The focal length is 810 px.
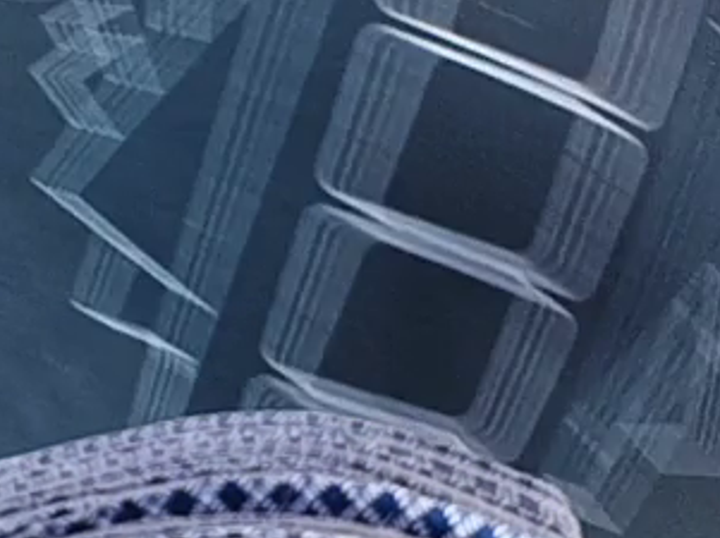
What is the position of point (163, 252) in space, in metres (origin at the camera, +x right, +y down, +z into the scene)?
(-0.037, -0.003, 0.150)

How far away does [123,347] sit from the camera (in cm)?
15.3

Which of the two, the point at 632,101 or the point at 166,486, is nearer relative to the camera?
the point at 166,486

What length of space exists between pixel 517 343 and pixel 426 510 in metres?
0.10

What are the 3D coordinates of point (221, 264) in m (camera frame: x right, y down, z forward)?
(-0.026, -0.001, 0.152)

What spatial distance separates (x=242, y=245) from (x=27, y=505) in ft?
0.31

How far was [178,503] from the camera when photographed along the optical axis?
59 mm

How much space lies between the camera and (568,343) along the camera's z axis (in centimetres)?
16.1

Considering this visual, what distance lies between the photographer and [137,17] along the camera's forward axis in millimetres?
142

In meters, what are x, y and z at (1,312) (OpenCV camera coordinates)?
(-0.070, 0.008, 0.149)

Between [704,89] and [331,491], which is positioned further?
[704,89]

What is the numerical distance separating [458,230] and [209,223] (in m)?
0.05

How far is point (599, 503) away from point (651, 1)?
105mm

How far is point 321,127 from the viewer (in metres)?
0.15

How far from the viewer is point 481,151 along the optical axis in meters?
0.15

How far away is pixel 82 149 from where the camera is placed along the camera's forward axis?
0.14 m

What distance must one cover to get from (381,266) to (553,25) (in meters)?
0.06

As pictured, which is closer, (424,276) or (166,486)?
(166,486)

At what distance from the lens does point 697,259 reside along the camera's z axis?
0.525ft

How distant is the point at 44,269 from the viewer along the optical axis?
14.8 cm
